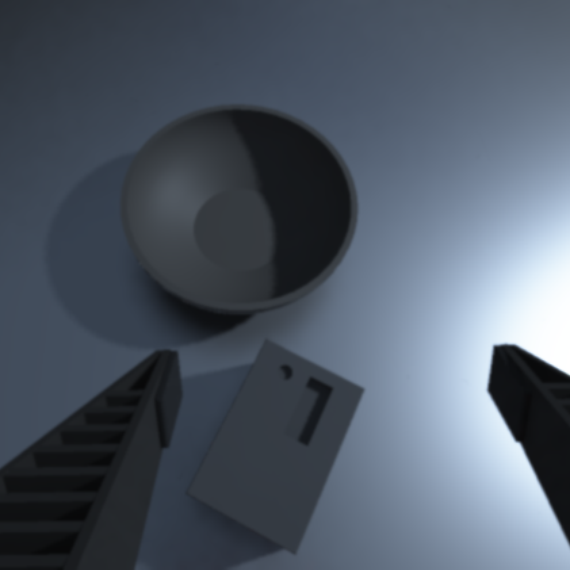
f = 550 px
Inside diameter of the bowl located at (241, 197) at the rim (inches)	5.8
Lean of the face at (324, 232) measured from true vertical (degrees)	50
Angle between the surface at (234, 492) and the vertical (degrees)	90
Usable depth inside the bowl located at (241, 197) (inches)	1.7
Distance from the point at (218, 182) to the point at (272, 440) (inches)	7.8
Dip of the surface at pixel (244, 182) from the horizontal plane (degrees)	25
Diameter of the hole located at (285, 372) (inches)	0.3
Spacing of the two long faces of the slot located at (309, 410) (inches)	0.6
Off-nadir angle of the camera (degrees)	22
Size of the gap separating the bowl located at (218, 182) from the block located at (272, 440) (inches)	0.8
